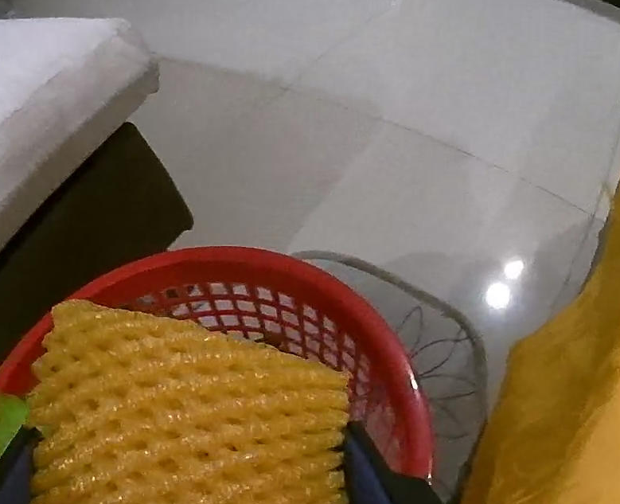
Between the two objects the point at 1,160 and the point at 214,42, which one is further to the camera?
the point at 214,42

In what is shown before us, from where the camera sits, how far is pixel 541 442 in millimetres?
177

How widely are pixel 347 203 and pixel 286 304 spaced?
52.2cm

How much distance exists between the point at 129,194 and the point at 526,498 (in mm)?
450

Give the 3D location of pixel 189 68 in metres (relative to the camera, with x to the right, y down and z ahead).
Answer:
(-0.259, -0.429, 1.059)

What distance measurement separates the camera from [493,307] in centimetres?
60.5

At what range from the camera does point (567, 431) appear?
6.63 inches

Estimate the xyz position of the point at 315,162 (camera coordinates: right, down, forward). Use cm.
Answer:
(1.2, -14.5, 79.9)

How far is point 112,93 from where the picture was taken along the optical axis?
380mm

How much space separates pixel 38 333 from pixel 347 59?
878 mm

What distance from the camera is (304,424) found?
10.9cm

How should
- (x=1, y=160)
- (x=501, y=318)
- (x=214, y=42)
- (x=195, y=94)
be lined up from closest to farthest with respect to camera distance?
(x=1, y=160), (x=501, y=318), (x=195, y=94), (x=214, y=42)

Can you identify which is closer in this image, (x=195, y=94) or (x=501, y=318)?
(x=501, y=318)

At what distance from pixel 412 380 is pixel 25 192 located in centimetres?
33.4

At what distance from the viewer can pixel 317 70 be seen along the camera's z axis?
37.24 inches

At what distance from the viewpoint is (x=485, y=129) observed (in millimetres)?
777

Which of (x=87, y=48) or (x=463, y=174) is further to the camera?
(x=463, y=174)

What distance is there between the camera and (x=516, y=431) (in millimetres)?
202

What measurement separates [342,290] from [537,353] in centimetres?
15.3

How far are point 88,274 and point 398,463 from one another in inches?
16.31

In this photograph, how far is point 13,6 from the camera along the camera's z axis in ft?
6.10

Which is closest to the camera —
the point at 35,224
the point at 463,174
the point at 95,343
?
the point at 95,343

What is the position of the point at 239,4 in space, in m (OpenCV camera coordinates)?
(-0.151, -0.666, 1.191)
